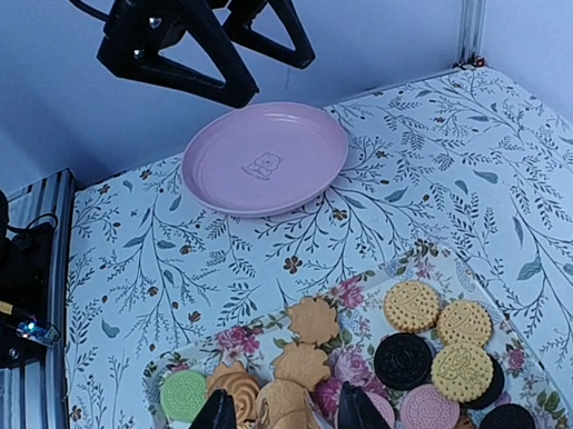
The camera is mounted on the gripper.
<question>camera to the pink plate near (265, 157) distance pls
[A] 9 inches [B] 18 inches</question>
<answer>B</answer>
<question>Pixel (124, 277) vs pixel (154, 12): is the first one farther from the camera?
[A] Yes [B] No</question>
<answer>A</answer>
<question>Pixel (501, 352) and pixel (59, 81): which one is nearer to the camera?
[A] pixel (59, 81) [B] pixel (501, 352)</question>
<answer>B</answer>
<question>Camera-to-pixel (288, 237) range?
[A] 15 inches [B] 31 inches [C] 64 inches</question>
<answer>A</answer>
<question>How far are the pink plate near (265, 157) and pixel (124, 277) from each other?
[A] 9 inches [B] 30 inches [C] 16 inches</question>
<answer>A</answer>
